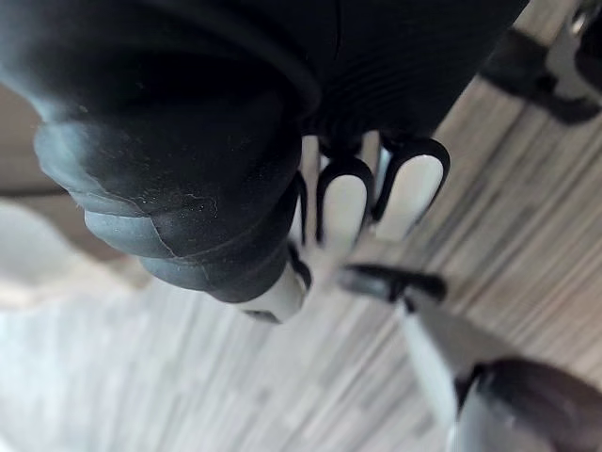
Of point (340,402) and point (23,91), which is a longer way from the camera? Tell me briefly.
I think point (340,402).
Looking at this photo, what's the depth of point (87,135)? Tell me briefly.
Its depth is about 0.049m.
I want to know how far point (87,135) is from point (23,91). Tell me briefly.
Around 0.014m, point to point.
